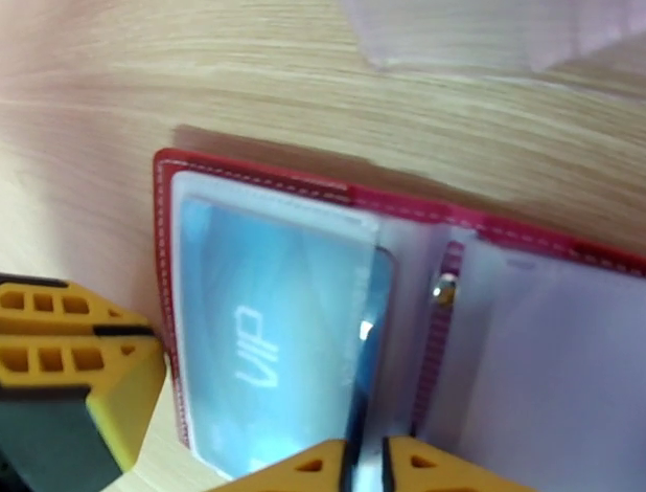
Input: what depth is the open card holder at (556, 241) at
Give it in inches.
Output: 2.7
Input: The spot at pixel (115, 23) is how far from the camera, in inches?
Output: 4.7
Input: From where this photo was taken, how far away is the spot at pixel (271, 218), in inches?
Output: 3.5
